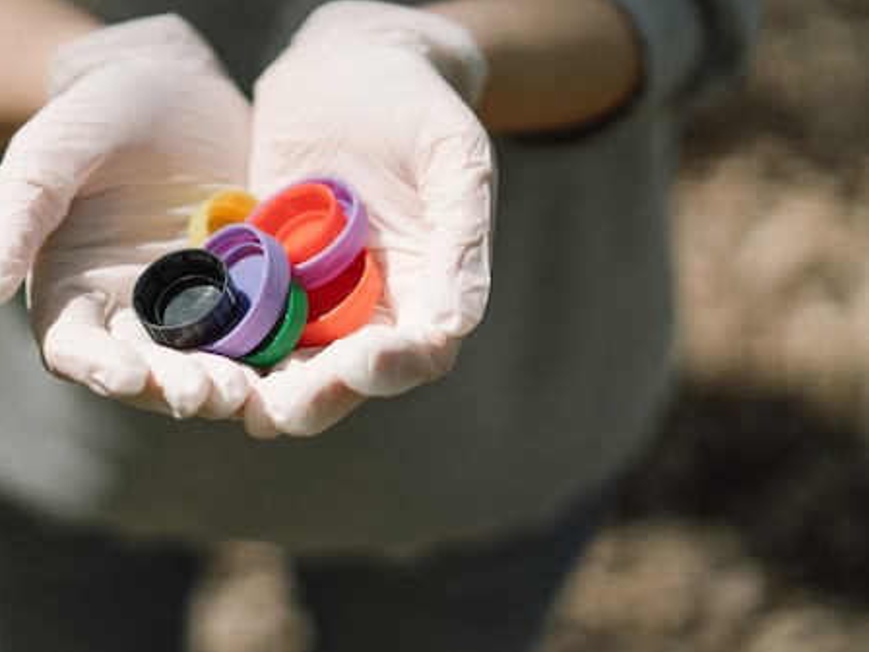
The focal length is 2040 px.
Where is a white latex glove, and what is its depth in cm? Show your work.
Pixel: (404, 187)
Edges: (369, 396), (388, 4)
Span in pixels = sqrt((388 - 369)^2 + (396 - 4)^2) = 392 px
True span: about 13.3 cm
Distance = focal length * true span / span in pixels = 2040 * 13.3 / 392 = 69.2 cm
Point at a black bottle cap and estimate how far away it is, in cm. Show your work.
Pixel: (187, 299)
Edges: (132, 301), (239, 297)
Span in pixels = sqrt((239 - 132)^2 + (301 - 297)^2) = 107 px
True span: about 3.7 cm
Distance = focal length * true span / span in pixels = 2040 * 3.7 / 107 = 70.5 cm
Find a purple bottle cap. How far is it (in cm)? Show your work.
Pixel: (251, 286)
Edges: (249, 352), (251, 226)
Span in pixels = sqrt((251 - 249)^2 + (352 - 226)^2) = 126 px
True span: about 4.4 cm
Distance = focal length * true span / span in pixels = 2040 * 4.4 / 126 = 71.2 cm
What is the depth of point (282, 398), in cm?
62.6
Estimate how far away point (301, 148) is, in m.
0.723
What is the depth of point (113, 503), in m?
0.873
